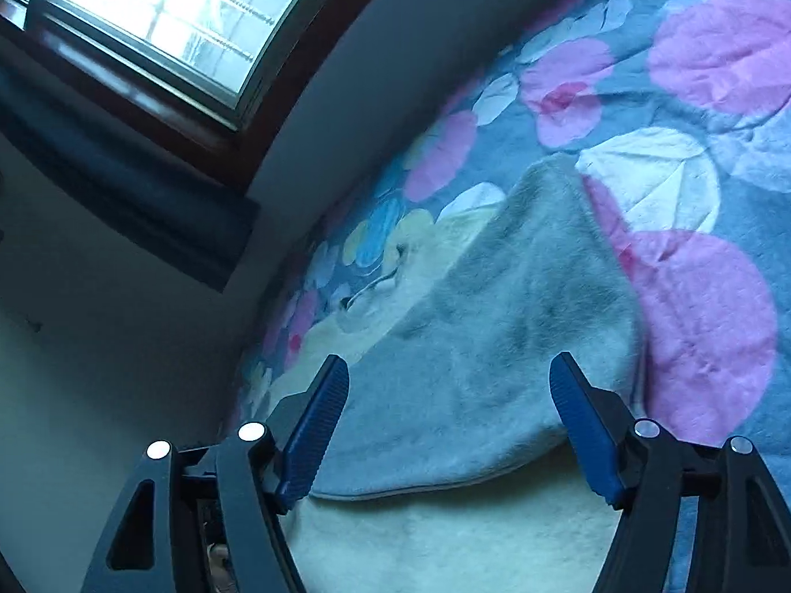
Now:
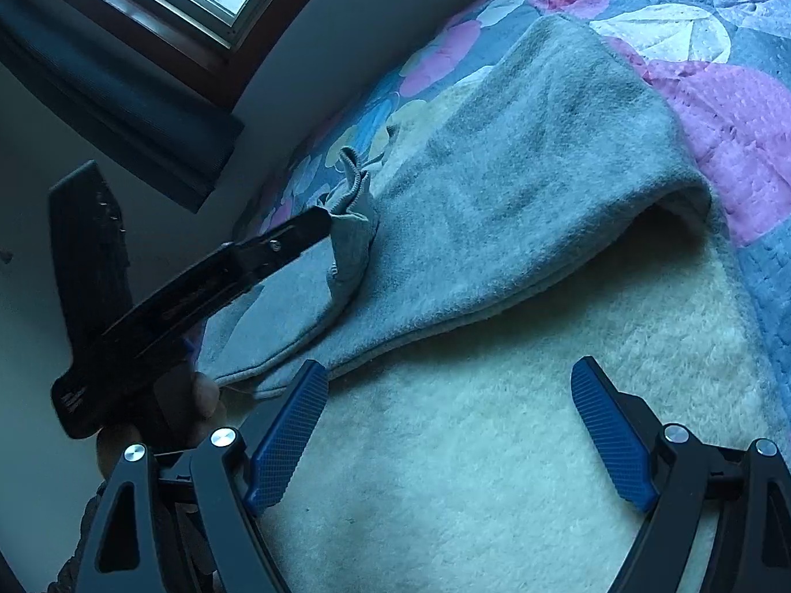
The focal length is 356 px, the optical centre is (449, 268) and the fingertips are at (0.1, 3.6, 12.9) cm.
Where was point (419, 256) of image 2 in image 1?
[430, 418]
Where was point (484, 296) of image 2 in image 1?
[466, 474]
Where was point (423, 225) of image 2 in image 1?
[432, 386]
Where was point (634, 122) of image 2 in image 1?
[604, 338]
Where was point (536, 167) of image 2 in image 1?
[519, 367]
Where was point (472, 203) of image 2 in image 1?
[469, 382]
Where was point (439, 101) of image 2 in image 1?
[441, 230]
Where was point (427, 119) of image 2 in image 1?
[431, 249]
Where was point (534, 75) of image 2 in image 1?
[524, 246]
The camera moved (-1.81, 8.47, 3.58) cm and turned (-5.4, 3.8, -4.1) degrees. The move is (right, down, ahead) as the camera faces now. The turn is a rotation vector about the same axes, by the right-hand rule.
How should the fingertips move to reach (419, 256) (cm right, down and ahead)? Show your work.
Same point in image 1: (430, 418)
Lens distortion: too large to triangulate
Estimated depth ≈ 19.4 cm
Right of the camera = (x - centre x) · depth / focal length = (419 - 449) · 19.4 / 356 = -1.6 cm
Down from the camera = (y - centre y) · depth / focal length = (256 - 268) · 19.4 / 356 = -0.7 cm
From the fingertips = (right, down, depth) - fingertips = (-1.6, -0.7, 19.4) - (0.1, 3.6, 12.9) = (-1.7, -4.3, 6.5) cm
If I closed now, would that point be between the fingertips? no
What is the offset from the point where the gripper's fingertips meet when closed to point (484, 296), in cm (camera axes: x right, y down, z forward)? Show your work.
Same point in image 1: (466, 474)
Lens distortion: too large to triangulate
Estimated depth ≈ 13.7 cm
Right of the camera = (x - centre x) · depth / focal length = (484 - 449) · 13.7 / 356 = 1.3 cm
Down from the camera = (y - centre y) · depth / focal length = (296 - 268) · 13.7 / 356 = 1.1 cm
From the fingertips = (right, down, depth) - fingertips = (1.3, 1.1, 13.7) - (0.1, 3.6, 12.9) = (1.2, -2.5, 0.8) cm
If I closed now, would that point be between the fingertips? no
